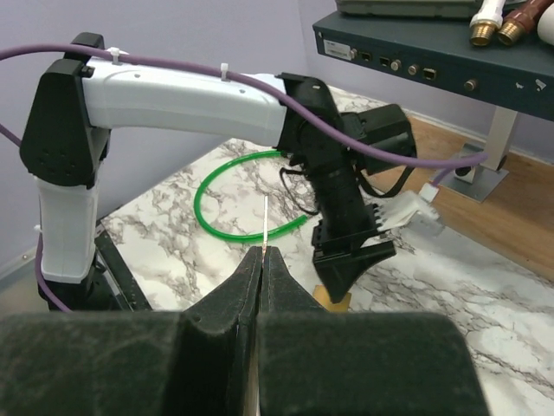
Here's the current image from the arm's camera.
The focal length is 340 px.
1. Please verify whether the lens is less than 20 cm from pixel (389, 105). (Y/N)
N.
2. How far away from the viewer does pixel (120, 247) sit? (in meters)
Looks like 0.696 m.
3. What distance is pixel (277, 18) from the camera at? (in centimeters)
87.8 cm, roughly.
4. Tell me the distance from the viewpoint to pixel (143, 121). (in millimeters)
Estimated at 316 mm.
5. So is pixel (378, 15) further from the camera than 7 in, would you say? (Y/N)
Y.
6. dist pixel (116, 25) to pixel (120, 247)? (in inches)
The distance is about 17.2 in.
